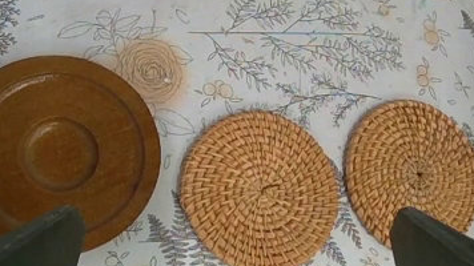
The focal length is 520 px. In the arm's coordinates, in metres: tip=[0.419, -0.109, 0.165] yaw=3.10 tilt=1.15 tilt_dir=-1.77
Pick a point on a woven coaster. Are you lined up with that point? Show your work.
Woven coaster: pixel (258, 182)
Where the gripper would land if lowered straight down: (149, 249)
Error right in the image ≈ 0.062 m
Error up in the image ≈ 0.041 m
Image right, in the arm's axes = (cos(yaw), sin(yaw)) = (cos(3.10), sin(3.10)) = (-0.999, 0.042)
Image up, in the arm's axes = (-sin(yaw), cos(yaw)) = (-0.042, -0.999)
Move = error right × image right + error up × image up = 0.062 × (-0.999, 0.042) + 0.041 × (-0.042, -0.999) = (-0.064, -0.038) m
Goal = tip + move = (0.419, -0.109) + (-0.064, -0.038) = (0.355, -0.147) m
Distance to move = √((-0.064)² + (-0.038)²) = 0.074 m
Lined up (within 0.02 m)? 0.074 ≥ 0.02, so no
